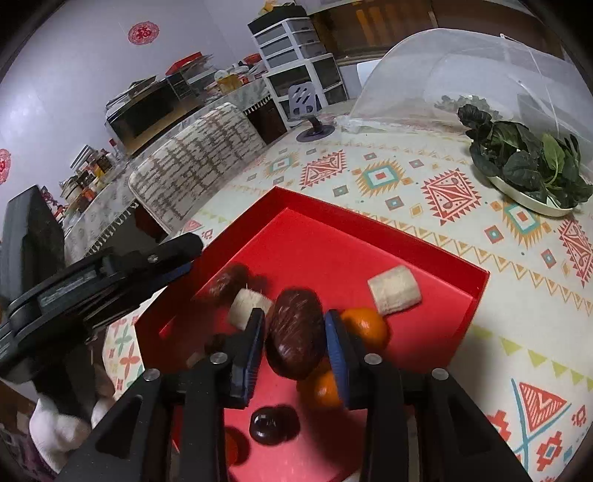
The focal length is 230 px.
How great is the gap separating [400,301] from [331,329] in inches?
2.50

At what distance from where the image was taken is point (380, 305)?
138 millimetres

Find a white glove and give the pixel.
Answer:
[56,426]

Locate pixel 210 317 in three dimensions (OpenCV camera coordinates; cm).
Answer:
(-8.4, 6.2, 21.4)

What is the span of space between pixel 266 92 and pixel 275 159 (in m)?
1.26

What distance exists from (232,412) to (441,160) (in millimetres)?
364

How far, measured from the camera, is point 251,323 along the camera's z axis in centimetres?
10.4

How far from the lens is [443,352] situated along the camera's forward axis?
0.12 meters

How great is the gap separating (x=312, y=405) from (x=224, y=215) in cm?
28.8

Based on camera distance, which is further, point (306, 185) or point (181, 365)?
point (306, 185)

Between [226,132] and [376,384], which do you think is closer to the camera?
[376,384]

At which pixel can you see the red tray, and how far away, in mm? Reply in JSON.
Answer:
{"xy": [371, 256], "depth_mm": 190}

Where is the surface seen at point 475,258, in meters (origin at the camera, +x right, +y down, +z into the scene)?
(0.156, 0.003, 0.149)

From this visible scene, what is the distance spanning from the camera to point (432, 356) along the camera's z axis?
0.397ft

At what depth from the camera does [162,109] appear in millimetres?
882

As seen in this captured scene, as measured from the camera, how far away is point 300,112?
1.228ft

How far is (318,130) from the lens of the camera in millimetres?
419

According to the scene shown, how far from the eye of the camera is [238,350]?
0.08m

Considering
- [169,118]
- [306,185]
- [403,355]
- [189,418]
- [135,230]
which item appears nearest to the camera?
[189,418]
